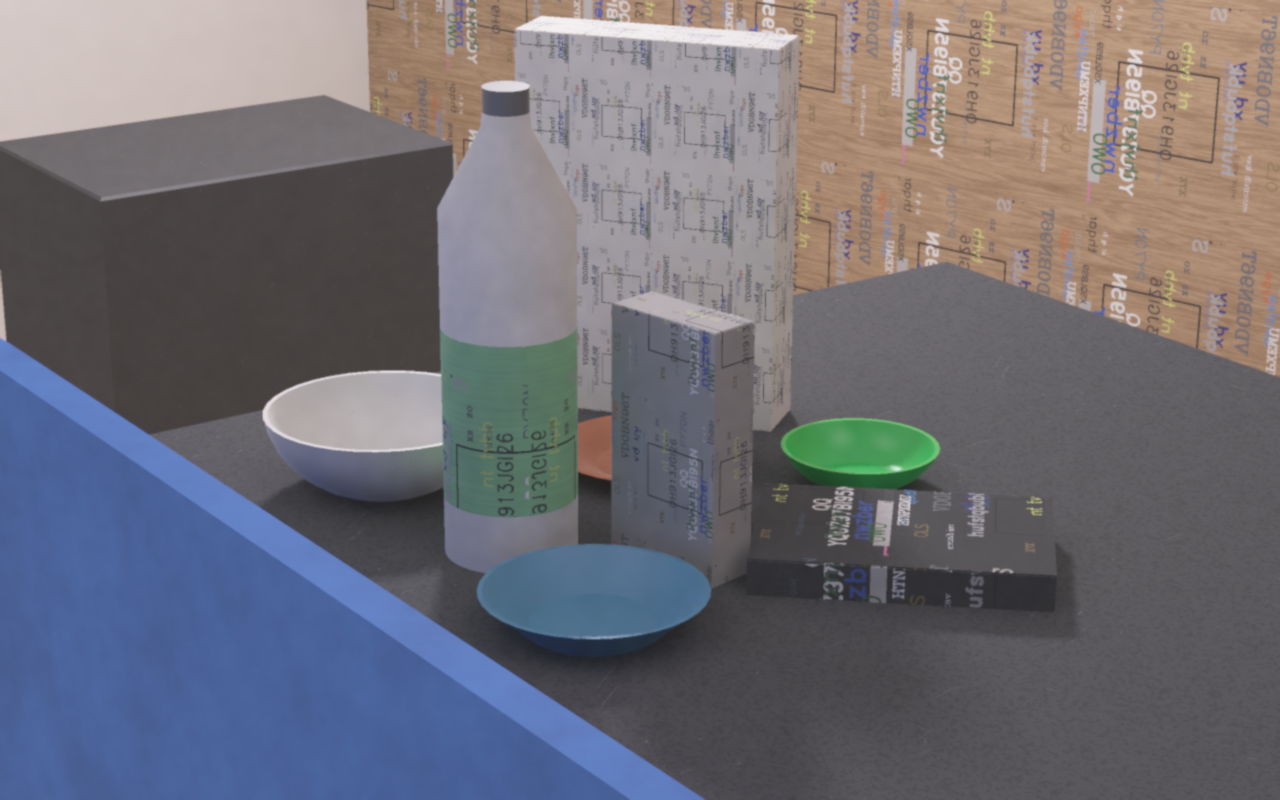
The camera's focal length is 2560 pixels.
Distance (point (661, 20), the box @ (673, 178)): 3.16 metres
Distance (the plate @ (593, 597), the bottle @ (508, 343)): 0.17 metres
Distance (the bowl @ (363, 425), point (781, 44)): 0.41 metres
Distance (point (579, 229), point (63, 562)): 0.74 metres
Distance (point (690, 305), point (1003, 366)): 0.50 metres
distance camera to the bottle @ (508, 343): 1.60 metres
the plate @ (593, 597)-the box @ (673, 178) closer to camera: the plate
